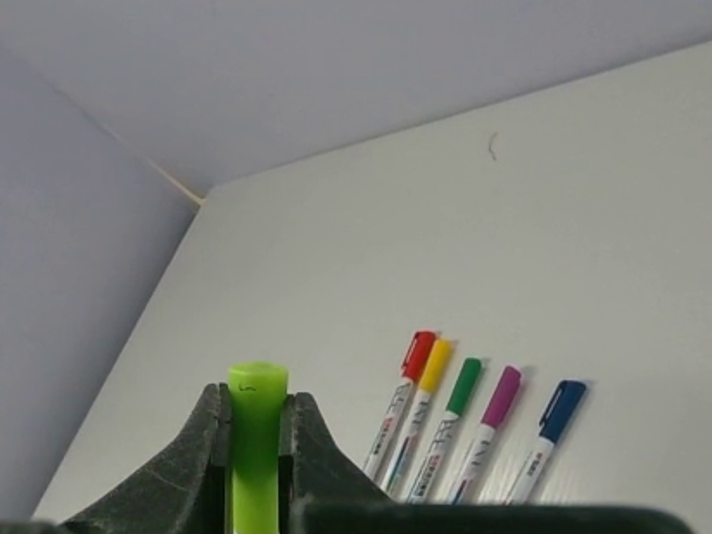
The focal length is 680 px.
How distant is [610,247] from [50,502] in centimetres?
65.1

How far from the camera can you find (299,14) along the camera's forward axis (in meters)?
0.643

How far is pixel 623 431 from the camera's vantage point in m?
0.389

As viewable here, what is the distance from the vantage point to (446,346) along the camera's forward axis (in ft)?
1.654

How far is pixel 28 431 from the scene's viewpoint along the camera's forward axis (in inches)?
31.80

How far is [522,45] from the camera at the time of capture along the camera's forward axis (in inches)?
23.30

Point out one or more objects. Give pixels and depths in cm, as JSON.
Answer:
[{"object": "desk", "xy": [664, 222], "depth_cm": 45.8}]

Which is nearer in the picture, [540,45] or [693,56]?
[693,56]

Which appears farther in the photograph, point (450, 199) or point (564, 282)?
point (450, 199)

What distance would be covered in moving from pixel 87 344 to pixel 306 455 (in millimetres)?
851

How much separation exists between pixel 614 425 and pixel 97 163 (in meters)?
0.756

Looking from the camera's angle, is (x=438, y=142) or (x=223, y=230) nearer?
(x=438, y=142)

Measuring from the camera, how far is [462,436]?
0.452 m

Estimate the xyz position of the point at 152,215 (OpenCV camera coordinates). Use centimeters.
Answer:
(-29.2, -7.4, 96.4)

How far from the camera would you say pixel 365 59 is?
66.6 cm

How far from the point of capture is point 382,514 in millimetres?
37

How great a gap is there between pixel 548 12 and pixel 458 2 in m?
0.071

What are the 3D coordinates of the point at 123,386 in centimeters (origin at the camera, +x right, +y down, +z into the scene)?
(-28.0, 14.3, 79.1)
